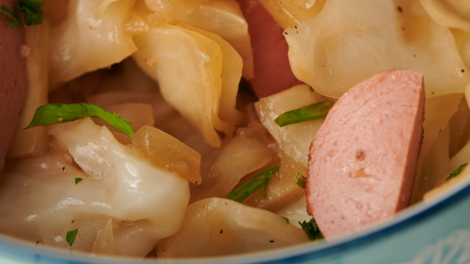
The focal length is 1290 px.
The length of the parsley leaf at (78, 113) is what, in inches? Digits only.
0.7
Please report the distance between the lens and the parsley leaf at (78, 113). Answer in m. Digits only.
0.260
